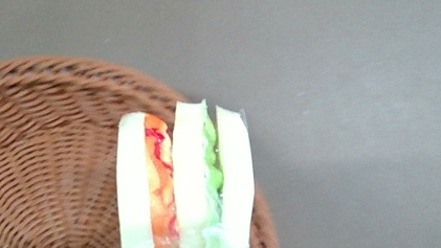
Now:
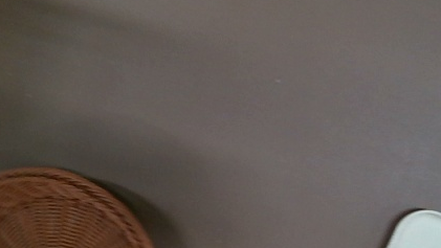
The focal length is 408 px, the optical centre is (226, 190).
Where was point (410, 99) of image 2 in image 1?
out of view
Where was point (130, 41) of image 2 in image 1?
out of view
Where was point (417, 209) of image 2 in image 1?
out of view
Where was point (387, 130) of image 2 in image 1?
out of view
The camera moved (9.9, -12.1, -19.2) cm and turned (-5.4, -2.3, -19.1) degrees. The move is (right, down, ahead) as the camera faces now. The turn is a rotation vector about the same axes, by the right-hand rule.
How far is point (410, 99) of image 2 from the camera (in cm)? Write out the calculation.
Same point in image 1: out of view, so can't triangulate
Estimated depth ≈ 44.0 cm
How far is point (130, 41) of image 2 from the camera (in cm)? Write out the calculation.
Same point in image 1: out of view, so can't triangulate
Estimated depth ≈ 47.2 cm
